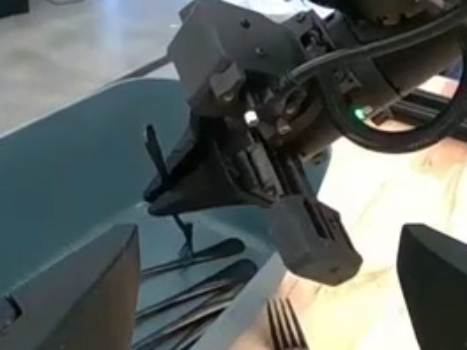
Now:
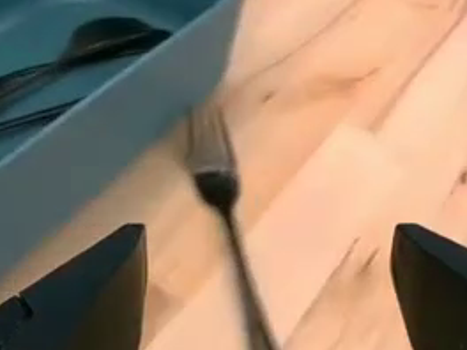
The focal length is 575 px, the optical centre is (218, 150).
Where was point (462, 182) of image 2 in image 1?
out of view
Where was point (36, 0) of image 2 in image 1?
[128, 212]
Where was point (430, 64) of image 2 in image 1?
hidden
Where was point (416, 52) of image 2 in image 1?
hidden
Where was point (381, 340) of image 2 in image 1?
out of view
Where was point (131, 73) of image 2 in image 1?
[252, 284]
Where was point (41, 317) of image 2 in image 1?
on the gripper
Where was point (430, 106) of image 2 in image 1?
hidden
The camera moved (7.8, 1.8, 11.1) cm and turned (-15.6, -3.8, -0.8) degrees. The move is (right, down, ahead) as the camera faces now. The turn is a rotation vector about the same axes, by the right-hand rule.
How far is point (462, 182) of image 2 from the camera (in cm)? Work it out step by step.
Match in image 1: out of view, so can't triangulate
Depth by eye ≈ 30.0 cm
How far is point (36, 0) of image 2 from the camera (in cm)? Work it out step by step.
Match in image 1: (128, 212)
Lens distortion: small
Without the rotation = (128, 212) rotated by (15.6, 3.8, 0.8) degrees = (167, 53)
Parallax in x = 167 - 36 = 131 px
Pixels from centre = 167 - 218 = -51 px
Depth = (focal length · move right - pixels from centre · move ahead) / parallax = (575 · 7.8 - (-51) · 11.1) / 131 = (4485 - (-566.1)) / 131 = 5051.1 / 131 = 38.6 cm
